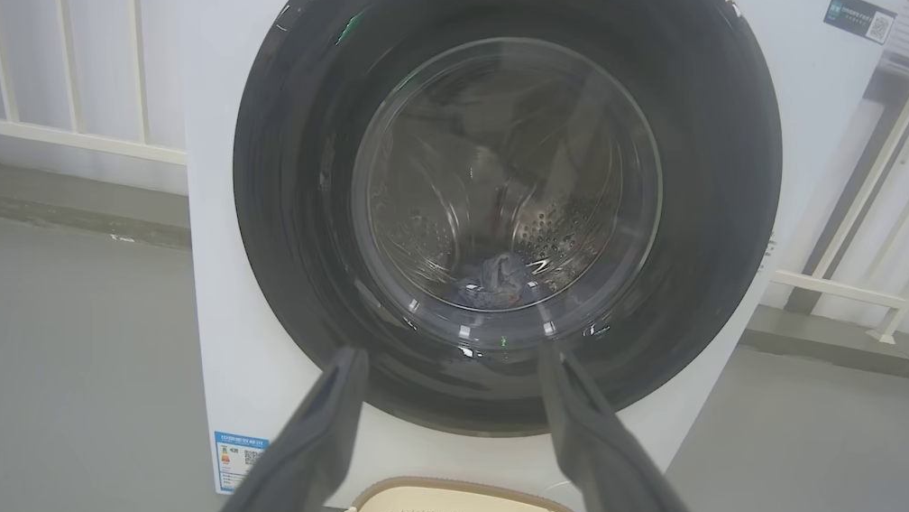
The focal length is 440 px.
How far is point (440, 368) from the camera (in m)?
0.442
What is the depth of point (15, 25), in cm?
89.6
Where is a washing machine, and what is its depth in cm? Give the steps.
Pixel: (511, 142)
Edges: (192, 234), (789, 234)
Size in pixels = 789 - 192 = 597 px
Actual size ~ 57.4 cm
Distance = focal length * actual size / size in pixels = 440 * 57.4 / 597 = 42.3 cm
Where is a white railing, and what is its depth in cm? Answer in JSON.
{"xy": [904, 302], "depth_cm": 136.6}
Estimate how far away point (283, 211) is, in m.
0.370
